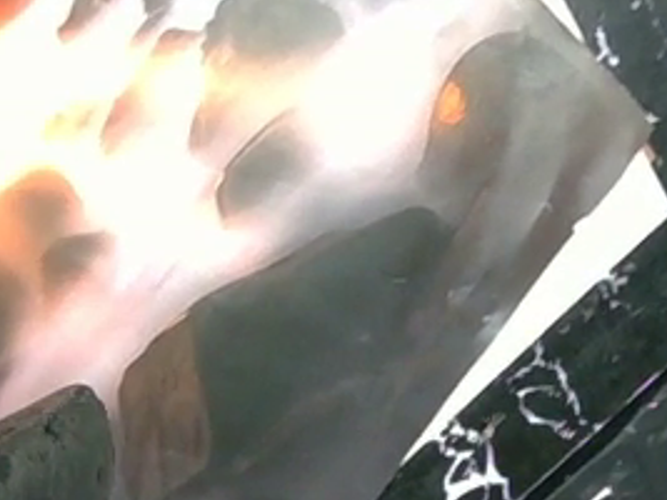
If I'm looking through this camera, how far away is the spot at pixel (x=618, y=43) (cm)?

About 38.0 cm

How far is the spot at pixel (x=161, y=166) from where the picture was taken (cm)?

About 32.5 cm

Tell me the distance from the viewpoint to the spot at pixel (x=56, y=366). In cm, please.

About 32.8 cm

